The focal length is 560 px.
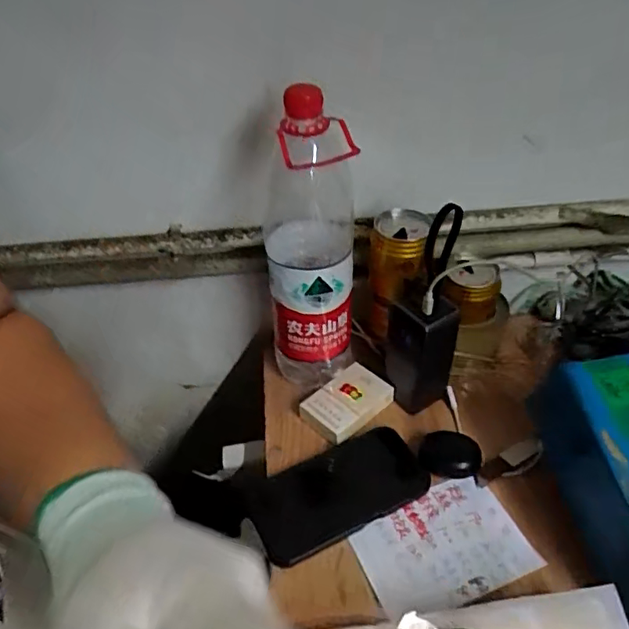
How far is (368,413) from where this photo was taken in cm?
58.8

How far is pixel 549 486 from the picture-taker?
504 millimetres

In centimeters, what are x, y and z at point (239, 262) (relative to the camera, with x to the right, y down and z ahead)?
(-8.3, -5.7, 61.8)

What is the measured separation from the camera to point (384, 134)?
588 millimetres

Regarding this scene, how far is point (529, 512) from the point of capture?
521 millimetres

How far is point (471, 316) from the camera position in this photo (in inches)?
25.11

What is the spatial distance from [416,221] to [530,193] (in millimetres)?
257

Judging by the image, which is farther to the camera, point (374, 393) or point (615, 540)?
point (374, 393)

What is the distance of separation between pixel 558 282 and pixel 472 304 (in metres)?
0.155

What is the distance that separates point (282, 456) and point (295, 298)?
0.160 m

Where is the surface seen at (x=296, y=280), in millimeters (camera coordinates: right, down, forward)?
(-18, -33, 542)

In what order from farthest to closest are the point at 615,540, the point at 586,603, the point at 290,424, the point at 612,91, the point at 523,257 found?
the point at 523,257 > the point at 290,424 > the point at 612,91 > the point at 615,540 > the point at 586,603

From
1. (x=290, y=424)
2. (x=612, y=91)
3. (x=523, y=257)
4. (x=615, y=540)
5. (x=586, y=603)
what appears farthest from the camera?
(x=523, y=257)

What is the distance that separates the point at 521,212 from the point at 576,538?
1.126 ft

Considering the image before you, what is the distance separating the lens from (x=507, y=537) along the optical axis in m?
0.505

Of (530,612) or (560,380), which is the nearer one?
(530,612)

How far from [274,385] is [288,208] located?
202mm

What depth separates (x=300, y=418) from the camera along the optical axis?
1.992 feet

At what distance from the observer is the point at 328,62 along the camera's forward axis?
50.3cm

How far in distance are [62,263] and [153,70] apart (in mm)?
232

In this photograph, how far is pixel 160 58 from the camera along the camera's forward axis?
596mm

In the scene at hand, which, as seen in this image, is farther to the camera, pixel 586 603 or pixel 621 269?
pixel 621 269

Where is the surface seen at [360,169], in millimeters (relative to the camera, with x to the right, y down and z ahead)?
(58, -183, 711)
